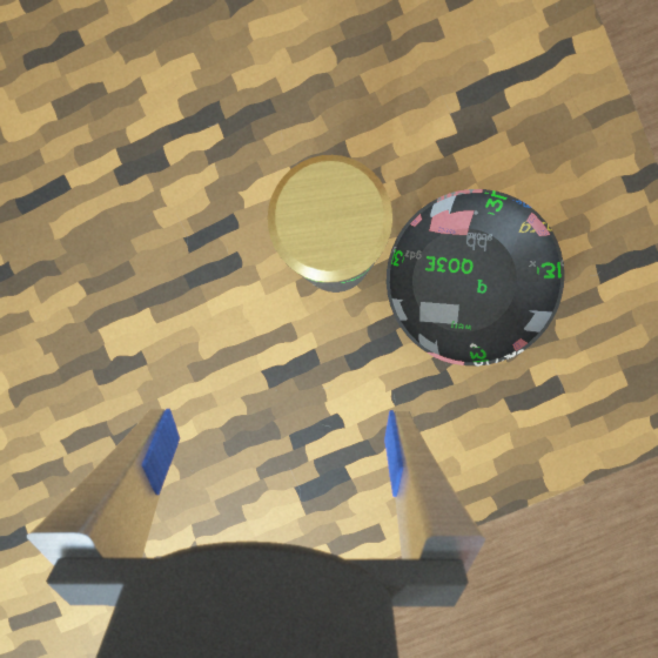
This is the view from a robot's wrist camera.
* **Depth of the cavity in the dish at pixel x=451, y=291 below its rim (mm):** 22
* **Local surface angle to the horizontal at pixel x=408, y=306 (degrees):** 44
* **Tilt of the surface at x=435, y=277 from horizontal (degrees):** 0
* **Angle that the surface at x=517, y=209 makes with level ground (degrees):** 57
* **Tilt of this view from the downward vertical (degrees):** 4
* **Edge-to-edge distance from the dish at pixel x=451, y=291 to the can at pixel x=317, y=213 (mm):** 11
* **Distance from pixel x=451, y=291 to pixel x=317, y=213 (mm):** 163
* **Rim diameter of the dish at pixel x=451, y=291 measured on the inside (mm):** 116
